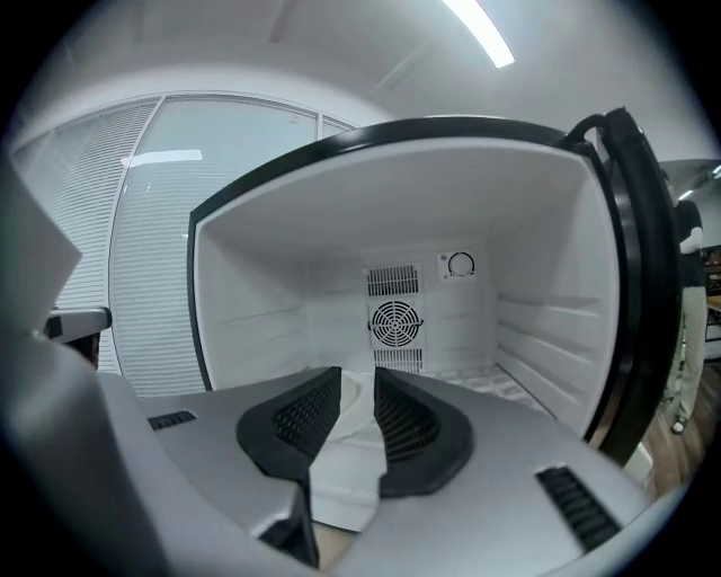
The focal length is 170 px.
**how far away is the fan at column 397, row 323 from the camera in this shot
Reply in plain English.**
Roughly 11.2 inches from the viewpoint.

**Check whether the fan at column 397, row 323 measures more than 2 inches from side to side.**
Yes

